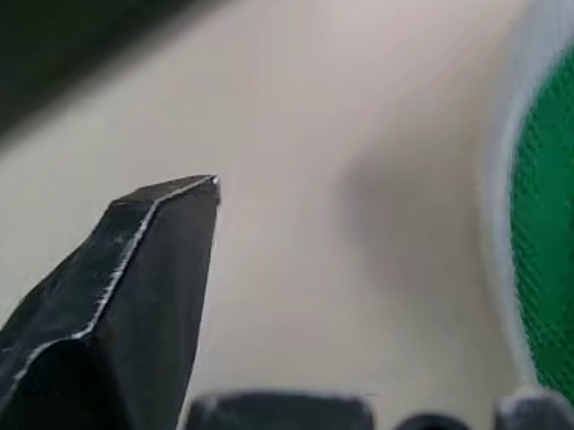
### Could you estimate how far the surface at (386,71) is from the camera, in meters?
0.121 m.

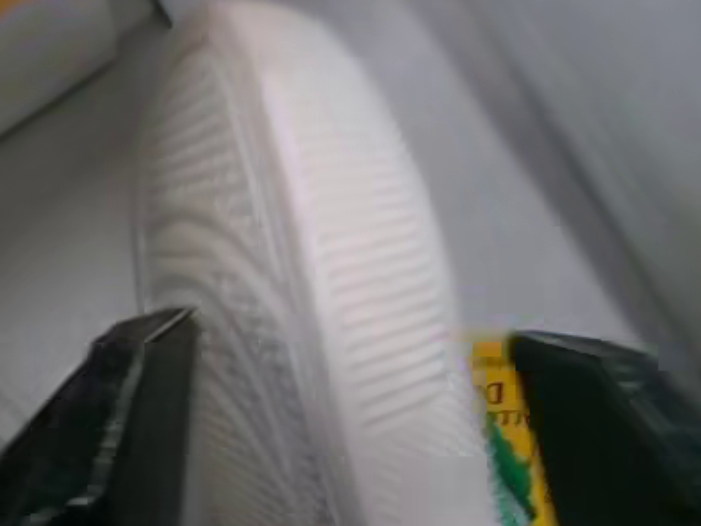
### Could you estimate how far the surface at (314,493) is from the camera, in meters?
0.085 m.

